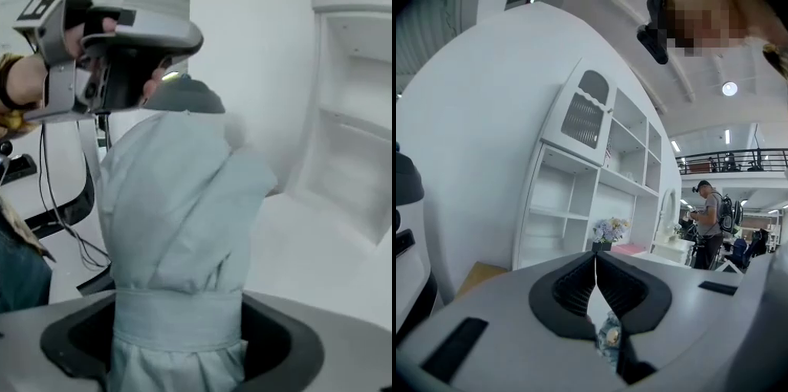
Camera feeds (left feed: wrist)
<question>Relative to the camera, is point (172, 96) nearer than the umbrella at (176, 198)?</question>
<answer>nope</answer>
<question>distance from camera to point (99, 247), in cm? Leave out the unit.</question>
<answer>52.6</answer>
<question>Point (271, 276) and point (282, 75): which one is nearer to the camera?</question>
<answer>point (271, 276)</answer>
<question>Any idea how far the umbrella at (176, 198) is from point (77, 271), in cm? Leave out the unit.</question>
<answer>63.4</answer>
